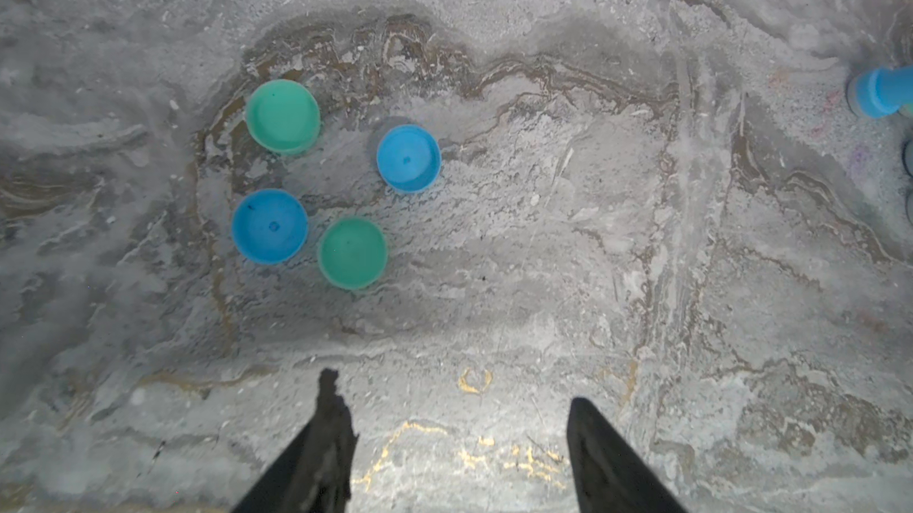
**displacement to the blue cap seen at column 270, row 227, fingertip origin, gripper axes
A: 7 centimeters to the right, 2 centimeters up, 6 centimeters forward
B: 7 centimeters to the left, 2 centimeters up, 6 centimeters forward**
B: 7 centimeters to the left, 2 centimeters up, 6 centimeters forward

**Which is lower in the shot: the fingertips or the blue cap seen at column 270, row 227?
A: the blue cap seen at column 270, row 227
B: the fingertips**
B: the fingertips

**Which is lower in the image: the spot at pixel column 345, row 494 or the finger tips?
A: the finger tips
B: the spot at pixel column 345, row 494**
B: the spot at pixel column 345, row 494

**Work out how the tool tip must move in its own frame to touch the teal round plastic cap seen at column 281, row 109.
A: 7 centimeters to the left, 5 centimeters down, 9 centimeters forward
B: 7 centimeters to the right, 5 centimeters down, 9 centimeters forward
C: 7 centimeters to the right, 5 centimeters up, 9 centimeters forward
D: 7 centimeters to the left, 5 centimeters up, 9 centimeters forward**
D: 7 centimeters to the left, 5 centimeters up, 9 centimeters forward

